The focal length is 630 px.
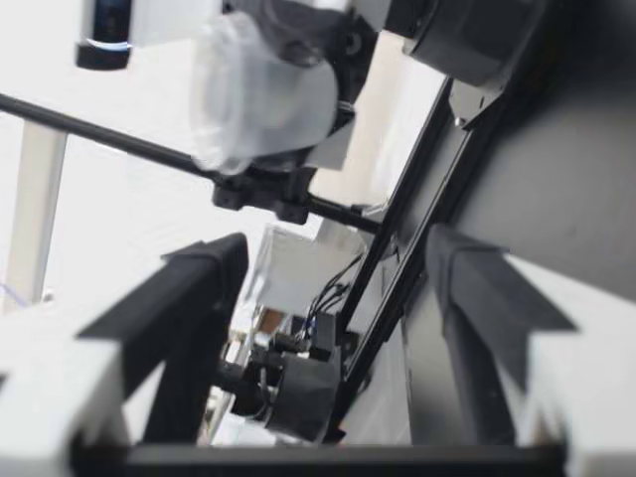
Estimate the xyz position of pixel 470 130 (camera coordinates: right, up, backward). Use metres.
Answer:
(0.150, 0.113, -0.610)

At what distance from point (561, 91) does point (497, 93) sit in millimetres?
65

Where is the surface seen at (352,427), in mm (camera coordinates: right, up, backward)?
(45, -216, -757)

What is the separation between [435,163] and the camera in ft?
2.471

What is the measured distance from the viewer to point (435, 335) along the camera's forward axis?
0.582 m

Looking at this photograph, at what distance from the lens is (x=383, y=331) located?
73.9 centimetres

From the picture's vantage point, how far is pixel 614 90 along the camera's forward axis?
1.349 feet

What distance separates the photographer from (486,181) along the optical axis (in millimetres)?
591

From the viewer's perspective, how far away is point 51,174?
2.927 metres

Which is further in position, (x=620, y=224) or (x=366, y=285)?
(x=366, y=285)

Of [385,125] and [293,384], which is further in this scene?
[385,125]

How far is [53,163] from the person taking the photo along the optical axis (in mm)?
2904

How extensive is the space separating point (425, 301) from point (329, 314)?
1.006ft

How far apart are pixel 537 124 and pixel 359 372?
1.245 ft

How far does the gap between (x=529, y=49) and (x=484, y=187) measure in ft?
0.431

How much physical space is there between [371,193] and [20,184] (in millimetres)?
2441

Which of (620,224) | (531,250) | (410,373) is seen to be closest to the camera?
(620,224)

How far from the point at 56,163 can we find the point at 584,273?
2903 millimetres

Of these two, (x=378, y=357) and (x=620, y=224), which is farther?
(x=378, y=357)

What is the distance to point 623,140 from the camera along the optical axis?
0.380m

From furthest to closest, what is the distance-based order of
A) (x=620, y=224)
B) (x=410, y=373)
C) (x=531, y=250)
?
(x=410, y=373), (x=531, y=250), (x=620, y=224)

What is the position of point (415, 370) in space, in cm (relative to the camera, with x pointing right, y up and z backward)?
(9.6, -11.7, -60.5)

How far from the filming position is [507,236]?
0.503 m
